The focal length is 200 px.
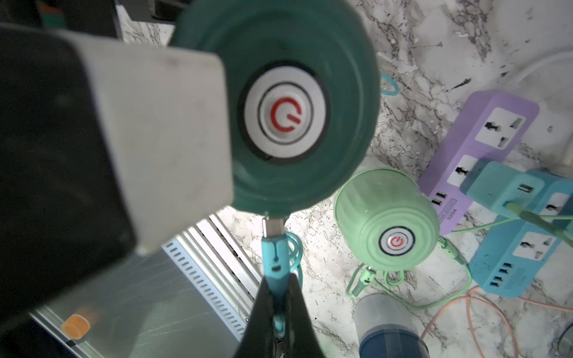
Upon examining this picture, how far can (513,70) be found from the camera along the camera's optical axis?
0.217 m

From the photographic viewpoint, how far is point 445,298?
32.2 cm

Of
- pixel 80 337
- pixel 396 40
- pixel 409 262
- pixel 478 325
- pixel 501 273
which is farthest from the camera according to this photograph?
pixel 80 337

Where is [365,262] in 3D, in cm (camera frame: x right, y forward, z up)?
(8.1, 18.7, -7.7)

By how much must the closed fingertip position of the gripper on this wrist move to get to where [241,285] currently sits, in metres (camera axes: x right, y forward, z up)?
(-0.070, 0.272, -0.140)

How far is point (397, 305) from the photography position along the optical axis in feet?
1.038

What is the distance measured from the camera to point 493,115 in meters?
0.206

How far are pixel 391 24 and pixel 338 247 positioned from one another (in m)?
0.280

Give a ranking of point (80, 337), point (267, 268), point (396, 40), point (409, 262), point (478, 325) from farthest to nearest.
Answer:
1. point (80, 337)
2. point (478, 325)
3. point (396, 40)
4. point (409, 262)
5. point (267, 268)

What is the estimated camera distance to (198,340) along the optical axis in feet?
1.411

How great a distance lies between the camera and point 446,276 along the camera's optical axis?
308mm

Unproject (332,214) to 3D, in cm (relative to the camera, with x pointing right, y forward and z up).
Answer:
(7.9, 29.7, -5.6)

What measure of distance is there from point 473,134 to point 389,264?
0.531 ft

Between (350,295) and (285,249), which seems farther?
(350,295)

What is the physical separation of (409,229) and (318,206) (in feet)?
0.456

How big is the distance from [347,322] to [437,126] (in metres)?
0.337

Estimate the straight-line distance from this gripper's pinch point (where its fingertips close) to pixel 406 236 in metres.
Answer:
0.131

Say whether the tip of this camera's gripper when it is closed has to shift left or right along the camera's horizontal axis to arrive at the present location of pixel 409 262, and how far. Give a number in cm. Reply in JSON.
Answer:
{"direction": "right", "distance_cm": 11.6}

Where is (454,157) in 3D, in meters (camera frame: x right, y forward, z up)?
(0.197, 0.224, 0.017)

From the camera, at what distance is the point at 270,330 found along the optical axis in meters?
0.065

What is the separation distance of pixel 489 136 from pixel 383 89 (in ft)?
0.388

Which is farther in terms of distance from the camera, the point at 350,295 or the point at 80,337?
the point at 80,337

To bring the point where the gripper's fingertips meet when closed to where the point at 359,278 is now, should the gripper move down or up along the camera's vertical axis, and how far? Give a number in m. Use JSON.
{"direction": "down", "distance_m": 0.108}

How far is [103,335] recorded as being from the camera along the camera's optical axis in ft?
1.524

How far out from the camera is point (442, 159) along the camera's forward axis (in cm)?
23.7

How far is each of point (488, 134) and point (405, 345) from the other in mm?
258

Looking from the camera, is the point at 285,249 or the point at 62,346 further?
the point at 62,346
